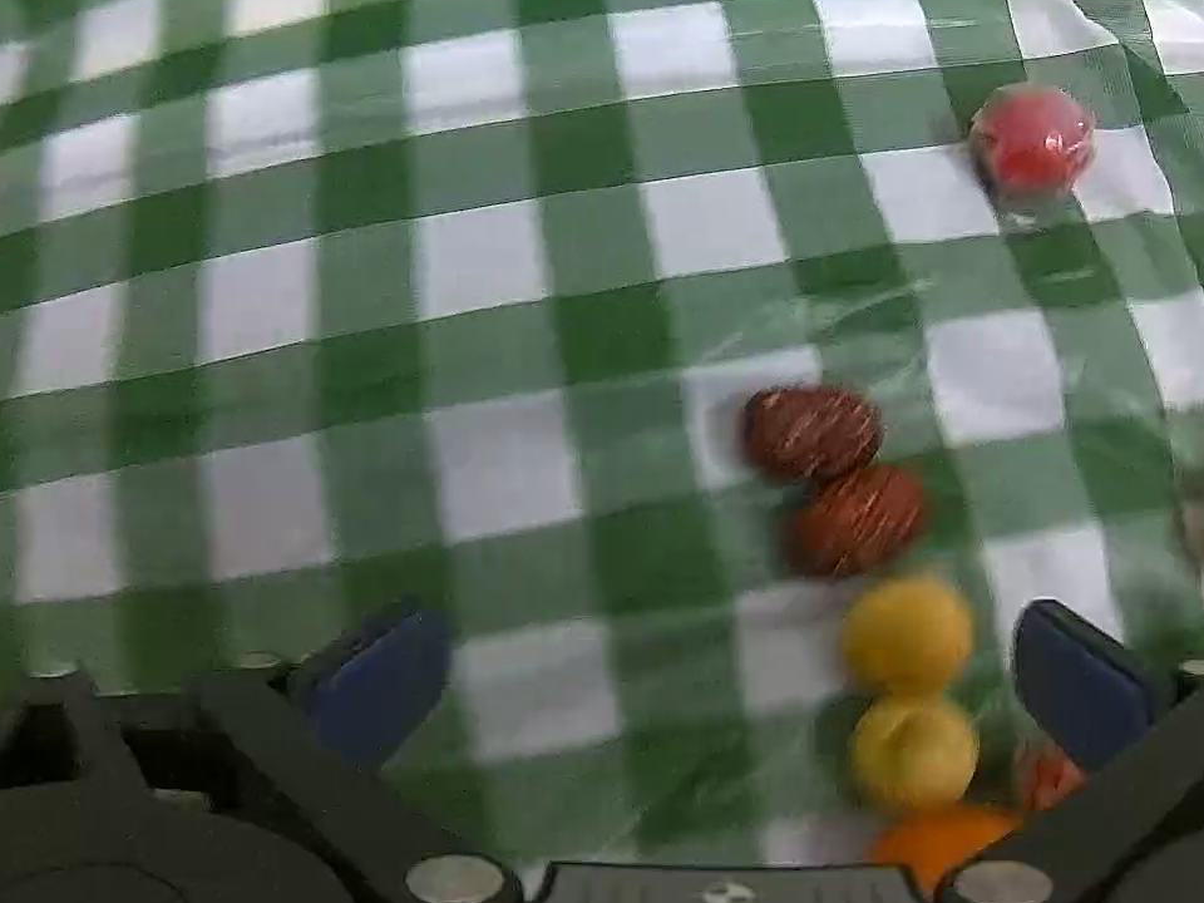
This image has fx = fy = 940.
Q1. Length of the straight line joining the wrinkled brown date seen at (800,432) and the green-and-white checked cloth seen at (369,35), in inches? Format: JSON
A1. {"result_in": 7.0}

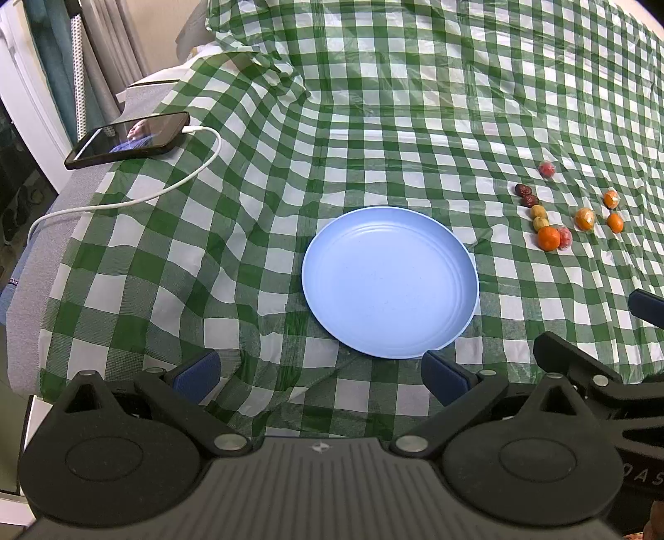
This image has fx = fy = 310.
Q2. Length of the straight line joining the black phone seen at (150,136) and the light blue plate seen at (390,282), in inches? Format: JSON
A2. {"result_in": 12.6}

